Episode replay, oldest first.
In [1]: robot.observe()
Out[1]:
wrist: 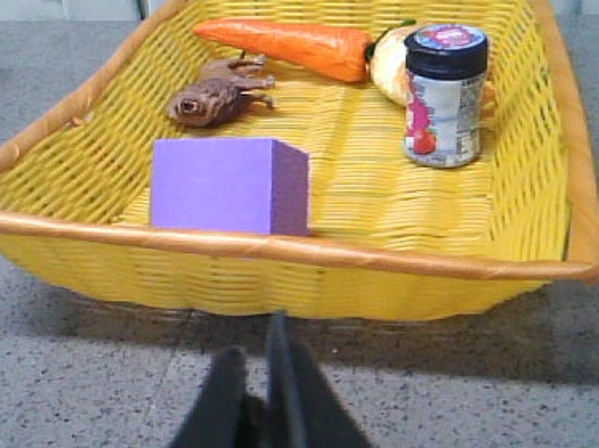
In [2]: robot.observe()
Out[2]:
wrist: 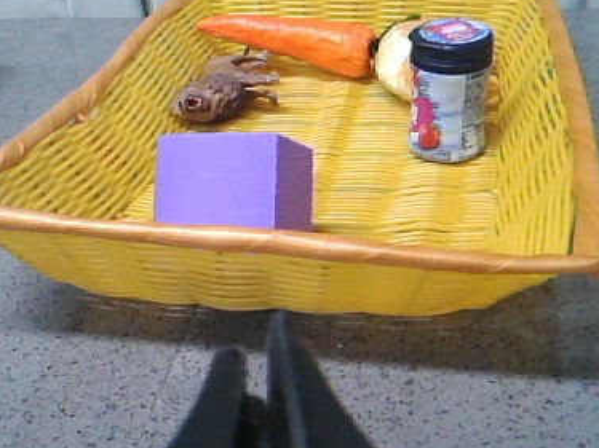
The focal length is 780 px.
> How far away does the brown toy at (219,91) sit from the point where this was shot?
Approximately 54.2 cm.
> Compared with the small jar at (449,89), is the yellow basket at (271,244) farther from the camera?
No.
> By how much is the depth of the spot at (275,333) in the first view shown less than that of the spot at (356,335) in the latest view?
26.3 cm.
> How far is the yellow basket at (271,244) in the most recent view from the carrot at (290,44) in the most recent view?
Approximately 31.6 cm.
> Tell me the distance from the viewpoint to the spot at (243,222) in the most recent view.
Approximately 33.9 cm.
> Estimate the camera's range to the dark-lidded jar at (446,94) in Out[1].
Approximately 46.7 cm.
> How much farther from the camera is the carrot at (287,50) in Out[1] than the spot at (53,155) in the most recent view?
16.2 cm.
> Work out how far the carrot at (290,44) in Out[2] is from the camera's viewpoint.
Approximately 59.7 cm.
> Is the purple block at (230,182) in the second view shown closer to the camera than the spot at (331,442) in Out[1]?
No.
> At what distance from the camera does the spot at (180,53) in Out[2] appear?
Approximately 58.7 cm.
